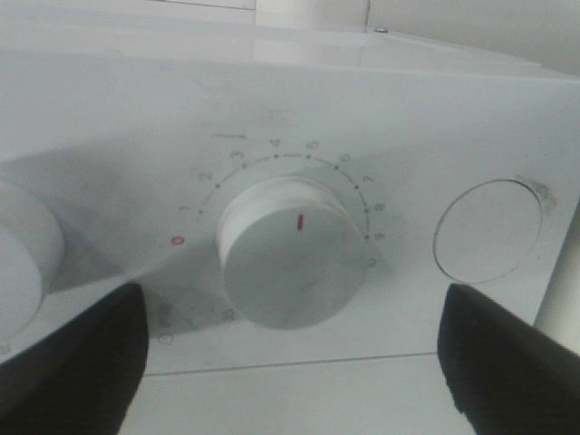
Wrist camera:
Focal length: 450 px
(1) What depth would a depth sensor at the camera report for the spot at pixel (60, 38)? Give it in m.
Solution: The depth of the spot at pixel (60, 38) is 0.108m.
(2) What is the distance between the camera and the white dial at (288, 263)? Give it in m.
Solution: From the viewpoint of this photo, the white dial at (288, 263) is 0.108m away.
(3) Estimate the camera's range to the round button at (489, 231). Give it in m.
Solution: In this image, the depth of the round button at (489, 231) is roughly 0.137m.
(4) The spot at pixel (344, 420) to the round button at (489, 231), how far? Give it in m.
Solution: Measured point to point, the spot at pixel (344, 420) and the round button at (489, 231) are 0.083m apart.
